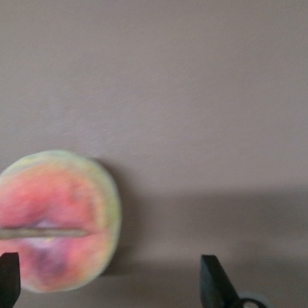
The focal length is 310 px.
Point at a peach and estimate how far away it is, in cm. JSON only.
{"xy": [53, 218], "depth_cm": 16.1}
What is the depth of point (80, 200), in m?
0.163
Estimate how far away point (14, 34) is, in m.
0.244
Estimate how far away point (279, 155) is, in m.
0.209
